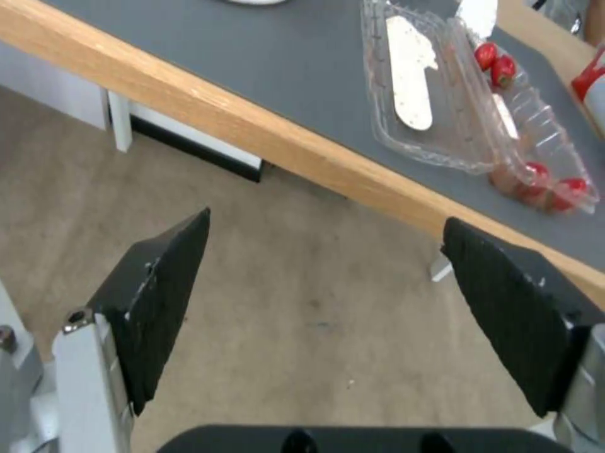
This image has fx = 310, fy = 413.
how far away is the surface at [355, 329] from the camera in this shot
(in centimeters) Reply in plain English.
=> I'd say 107.4 cm.
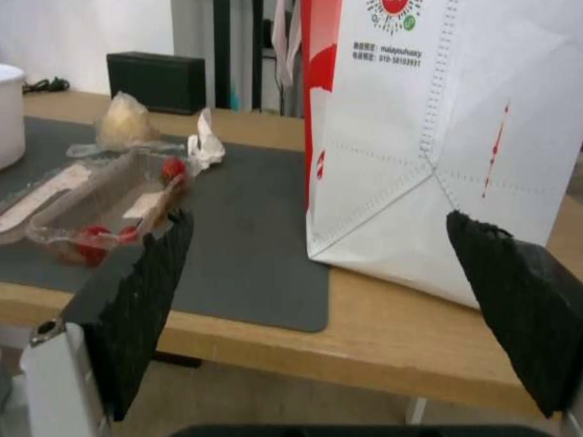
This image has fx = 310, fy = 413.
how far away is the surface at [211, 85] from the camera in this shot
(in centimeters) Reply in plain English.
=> I'd say 106.4 cm.
